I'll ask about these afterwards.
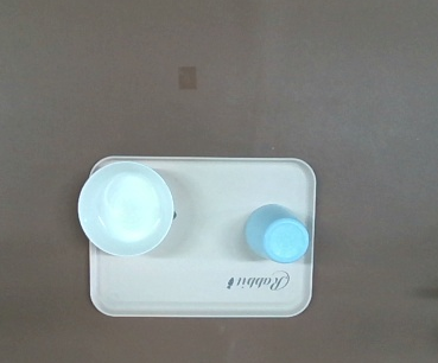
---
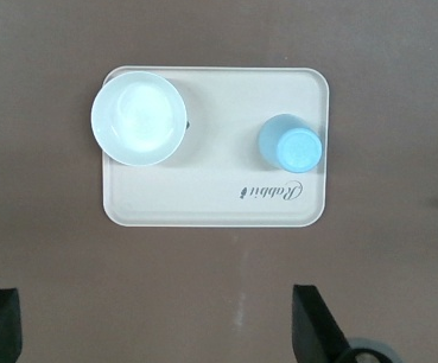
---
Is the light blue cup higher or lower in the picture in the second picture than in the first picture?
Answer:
higher
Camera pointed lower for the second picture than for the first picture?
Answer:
yes
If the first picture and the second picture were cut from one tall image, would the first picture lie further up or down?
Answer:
up
